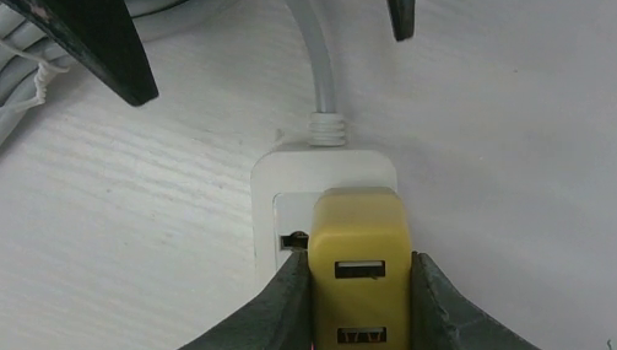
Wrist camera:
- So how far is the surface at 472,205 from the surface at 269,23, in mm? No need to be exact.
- 103 mm
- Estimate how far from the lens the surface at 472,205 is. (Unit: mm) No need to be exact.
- 200 mm
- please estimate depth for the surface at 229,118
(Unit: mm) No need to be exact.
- 207 mm
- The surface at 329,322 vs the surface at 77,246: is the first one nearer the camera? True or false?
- true
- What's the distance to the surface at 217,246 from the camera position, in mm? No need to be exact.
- 214 mm
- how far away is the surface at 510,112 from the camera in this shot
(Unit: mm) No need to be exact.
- 195 mm
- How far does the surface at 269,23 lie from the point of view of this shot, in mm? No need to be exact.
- 202 mm
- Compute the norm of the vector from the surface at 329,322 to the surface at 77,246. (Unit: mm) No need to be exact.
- 132 mm
